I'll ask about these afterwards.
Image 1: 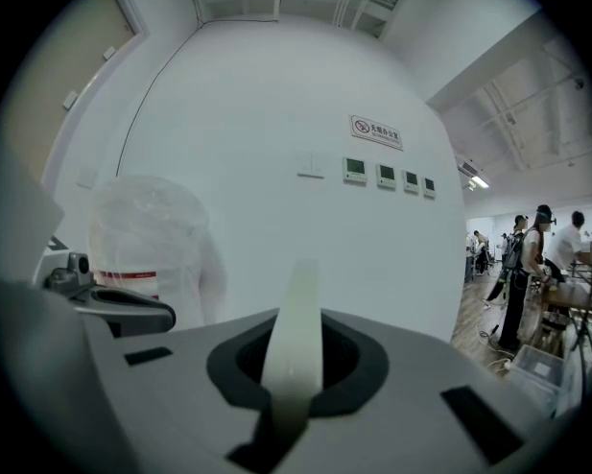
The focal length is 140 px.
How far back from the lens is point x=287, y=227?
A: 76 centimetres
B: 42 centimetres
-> B
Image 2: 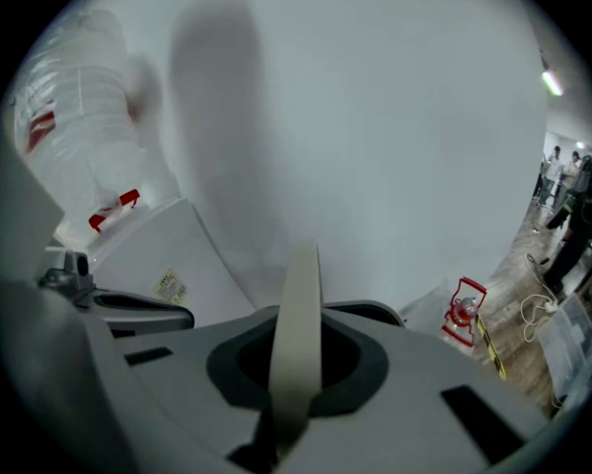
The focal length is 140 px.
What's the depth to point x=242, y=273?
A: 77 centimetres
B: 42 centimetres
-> B
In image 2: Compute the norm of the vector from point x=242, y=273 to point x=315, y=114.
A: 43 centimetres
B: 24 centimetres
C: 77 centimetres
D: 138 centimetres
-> A
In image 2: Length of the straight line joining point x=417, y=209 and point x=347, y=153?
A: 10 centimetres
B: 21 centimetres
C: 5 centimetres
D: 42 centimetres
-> B
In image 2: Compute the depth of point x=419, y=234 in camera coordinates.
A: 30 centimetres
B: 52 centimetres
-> A
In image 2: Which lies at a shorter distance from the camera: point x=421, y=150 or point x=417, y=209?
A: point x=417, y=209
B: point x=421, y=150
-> B
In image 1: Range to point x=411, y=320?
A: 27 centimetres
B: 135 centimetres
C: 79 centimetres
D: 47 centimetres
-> D
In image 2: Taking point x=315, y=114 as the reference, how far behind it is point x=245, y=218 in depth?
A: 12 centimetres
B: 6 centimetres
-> A
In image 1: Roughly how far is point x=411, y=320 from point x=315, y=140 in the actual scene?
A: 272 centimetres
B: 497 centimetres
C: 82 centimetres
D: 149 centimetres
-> C
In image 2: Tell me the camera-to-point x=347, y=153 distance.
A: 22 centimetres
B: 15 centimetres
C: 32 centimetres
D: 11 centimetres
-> A
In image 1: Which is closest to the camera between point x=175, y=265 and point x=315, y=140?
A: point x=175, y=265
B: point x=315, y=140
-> A
